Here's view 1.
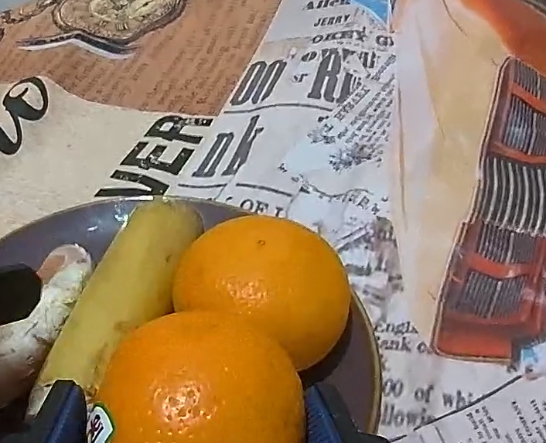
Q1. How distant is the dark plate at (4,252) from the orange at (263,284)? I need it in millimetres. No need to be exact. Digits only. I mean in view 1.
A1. 138

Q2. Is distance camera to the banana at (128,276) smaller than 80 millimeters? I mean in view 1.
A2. No.

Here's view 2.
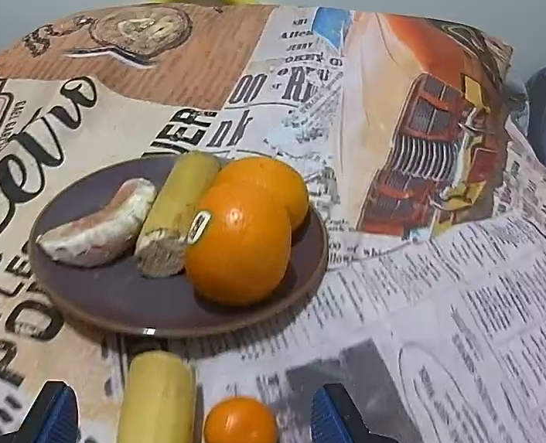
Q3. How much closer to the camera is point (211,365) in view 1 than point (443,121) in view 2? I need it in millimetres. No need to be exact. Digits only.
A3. 329

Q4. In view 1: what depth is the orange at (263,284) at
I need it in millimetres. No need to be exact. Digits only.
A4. 151

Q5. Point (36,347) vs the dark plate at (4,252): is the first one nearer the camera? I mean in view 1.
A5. Yes.

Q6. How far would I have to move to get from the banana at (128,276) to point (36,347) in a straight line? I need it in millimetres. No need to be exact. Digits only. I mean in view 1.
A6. 44

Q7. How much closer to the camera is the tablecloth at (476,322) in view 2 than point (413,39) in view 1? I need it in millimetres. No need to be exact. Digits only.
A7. 66

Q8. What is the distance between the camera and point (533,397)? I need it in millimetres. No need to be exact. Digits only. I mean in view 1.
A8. 154

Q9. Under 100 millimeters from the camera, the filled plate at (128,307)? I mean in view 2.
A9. No.

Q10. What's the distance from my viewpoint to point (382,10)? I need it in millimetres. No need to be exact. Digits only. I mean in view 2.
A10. 1245

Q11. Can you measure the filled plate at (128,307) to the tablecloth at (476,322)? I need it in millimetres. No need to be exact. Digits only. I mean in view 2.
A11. 206

